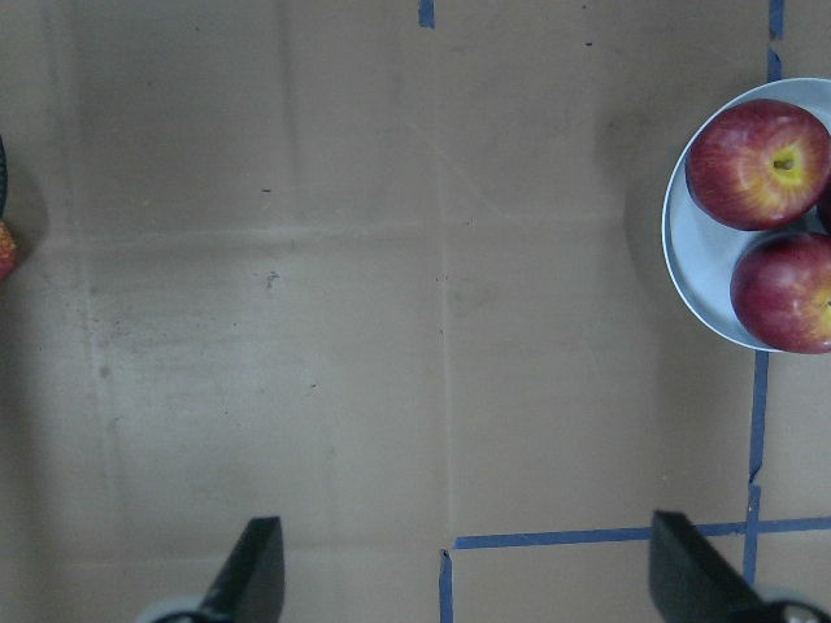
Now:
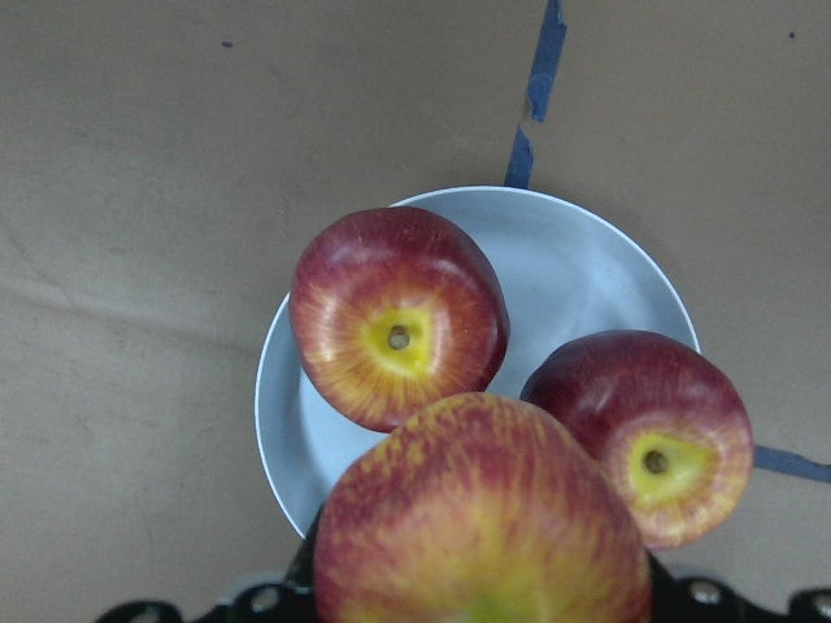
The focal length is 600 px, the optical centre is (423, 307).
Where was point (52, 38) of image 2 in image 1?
[482, 68]
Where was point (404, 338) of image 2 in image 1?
[788, 163]
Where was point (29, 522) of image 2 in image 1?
[514, 376]
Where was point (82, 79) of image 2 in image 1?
[505, 88]
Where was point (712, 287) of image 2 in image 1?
out of view
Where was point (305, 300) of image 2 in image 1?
[729, 158]
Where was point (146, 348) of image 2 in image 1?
[570, 243]
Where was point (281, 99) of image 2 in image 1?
[625, 68]
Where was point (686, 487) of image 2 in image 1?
out of view
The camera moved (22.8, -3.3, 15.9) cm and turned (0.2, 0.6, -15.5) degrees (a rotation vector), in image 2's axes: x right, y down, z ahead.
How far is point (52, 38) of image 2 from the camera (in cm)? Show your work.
In image 1: (482, 68)
Lens distortion: small
Without the rotation = (482, 68) rotated by (-0.2, -0.6, 15.5) degrees = (537, 94)
Disparity in x = 537 − 52 = 485 px
Pixels from centre = 537 − 423 = 114 px
Depth = (focal length × move right − pixels from centre × move ahead) ÷ disparity = (600 × 22.8 − 114 × 15.9) ÷ 485 = (13680 − 1812.6) ÷ 485 = 11867.4 ÷ 485 = 24.5 cm
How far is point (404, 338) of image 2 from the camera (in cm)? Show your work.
In image 1: (788, 163)
Lens distortion: small
Without the rotation = (788, 163) rotated by (-0.2, -0.6, 15.5) degrees = (804, 267)
Disparity in x = 804 − 404 = 400 px
Pixels from centre = 804 − 423 = 381 px
Depth = (focal length × move right − pixels from centre × move ahead) ÷ disparity = (600 × 22.8 − 381 × 15.9) ÷ 400 = (13680 − 6057.9) ÷ 400 = 7622.1 ÷ 400 = 19.1 cm
